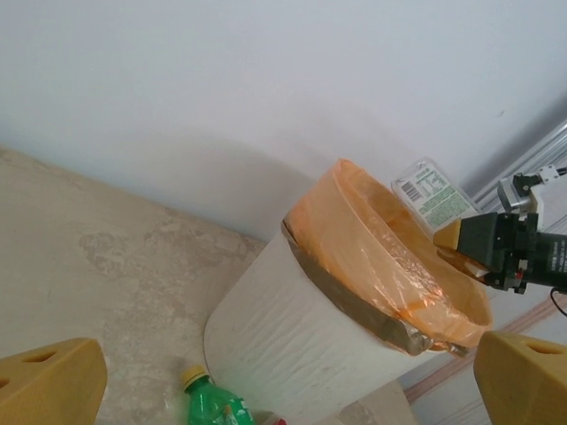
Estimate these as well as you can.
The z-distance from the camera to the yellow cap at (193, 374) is 0.436 m.
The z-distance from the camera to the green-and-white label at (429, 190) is 0.478 m.
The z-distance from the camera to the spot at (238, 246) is 0.760 m.
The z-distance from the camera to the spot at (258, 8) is 0.535 m.
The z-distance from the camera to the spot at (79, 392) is 0.086 m.
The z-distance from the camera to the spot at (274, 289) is 0.430 m.
